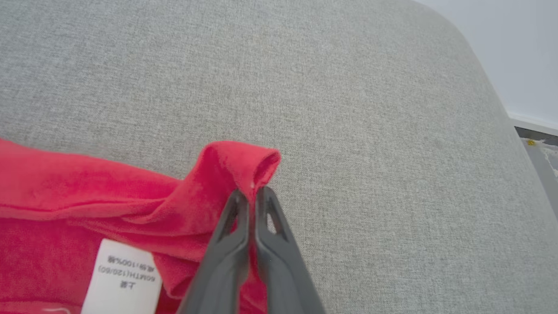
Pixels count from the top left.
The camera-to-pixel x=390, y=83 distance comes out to 25.7 centimeters.
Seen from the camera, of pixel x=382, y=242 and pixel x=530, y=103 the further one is pixel x=530, y=103.
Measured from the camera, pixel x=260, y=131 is 18.6 centimeters away.
